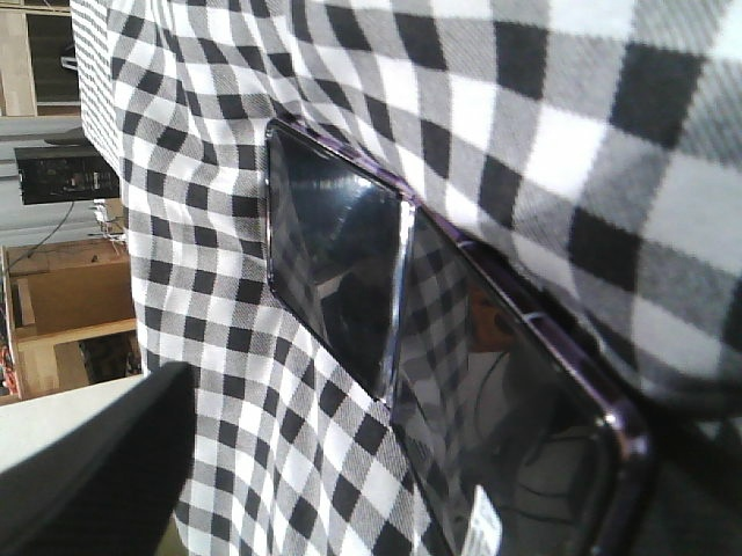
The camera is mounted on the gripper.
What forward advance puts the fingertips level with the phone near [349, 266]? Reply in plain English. Estimated 6.1 centimetres.
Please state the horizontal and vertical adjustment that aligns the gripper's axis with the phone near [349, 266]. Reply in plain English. Shift 0.7 centimetres left and 0.7 centimetres up.
